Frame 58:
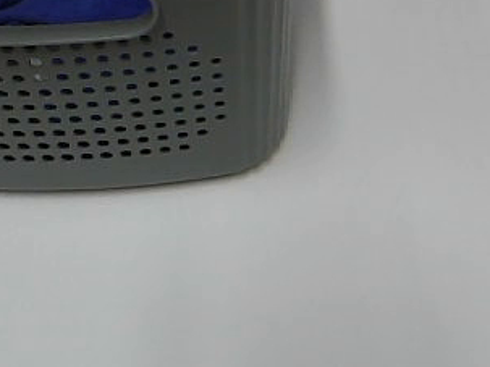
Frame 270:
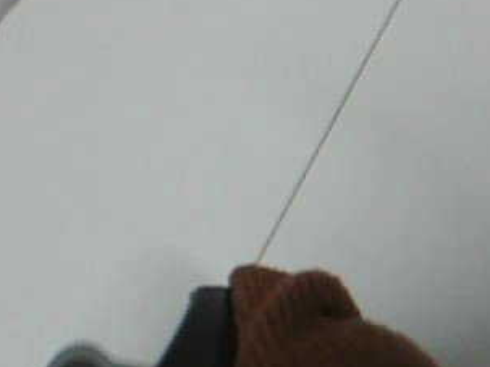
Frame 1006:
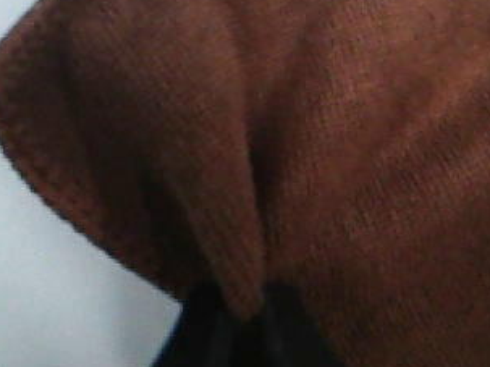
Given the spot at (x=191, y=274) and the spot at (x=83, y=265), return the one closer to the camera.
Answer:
spot at (x=191, y=274)
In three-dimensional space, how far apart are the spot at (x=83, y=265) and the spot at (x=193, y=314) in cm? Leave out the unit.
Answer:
8.6
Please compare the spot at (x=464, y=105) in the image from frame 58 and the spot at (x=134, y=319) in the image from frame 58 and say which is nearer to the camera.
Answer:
spot at (x=134, y=319) in the image from frame 58
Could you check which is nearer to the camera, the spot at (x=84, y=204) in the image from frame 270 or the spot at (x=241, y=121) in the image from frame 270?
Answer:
spot at (x=241, y=121) in the image from frame 270
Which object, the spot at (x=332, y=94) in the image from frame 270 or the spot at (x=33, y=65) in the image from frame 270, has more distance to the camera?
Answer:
spot at (x=33, y=65) in the image from frame 270
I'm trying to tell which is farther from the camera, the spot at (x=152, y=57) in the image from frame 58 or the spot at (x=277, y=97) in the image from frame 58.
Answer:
spot at (x=277, y=97) in the image from frame 58
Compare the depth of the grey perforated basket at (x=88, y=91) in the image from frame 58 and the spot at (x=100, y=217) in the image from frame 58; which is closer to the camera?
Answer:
grey perforated basket at (x=88, y=91) in the image from frame 58
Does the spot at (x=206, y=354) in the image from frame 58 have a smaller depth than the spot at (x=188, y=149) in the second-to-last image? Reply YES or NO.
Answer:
YES
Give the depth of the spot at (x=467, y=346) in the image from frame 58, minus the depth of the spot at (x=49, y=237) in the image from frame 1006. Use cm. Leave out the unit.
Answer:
20.0
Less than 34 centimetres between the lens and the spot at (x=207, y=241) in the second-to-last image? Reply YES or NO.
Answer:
NO
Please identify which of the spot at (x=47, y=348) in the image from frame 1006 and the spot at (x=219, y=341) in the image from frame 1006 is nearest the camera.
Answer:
spot at (x=219, y=341) in the image from frame 1006
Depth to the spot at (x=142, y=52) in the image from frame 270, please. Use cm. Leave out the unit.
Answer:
90.5
